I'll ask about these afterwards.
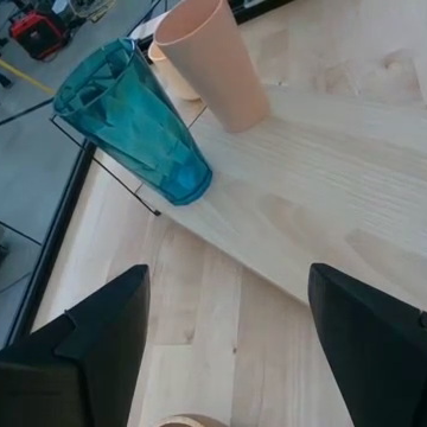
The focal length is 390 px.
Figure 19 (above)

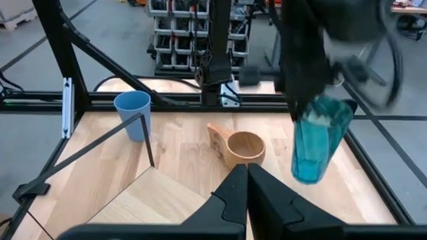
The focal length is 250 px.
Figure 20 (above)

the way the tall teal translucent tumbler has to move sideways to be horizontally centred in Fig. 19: right.
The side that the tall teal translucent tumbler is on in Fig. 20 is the right.
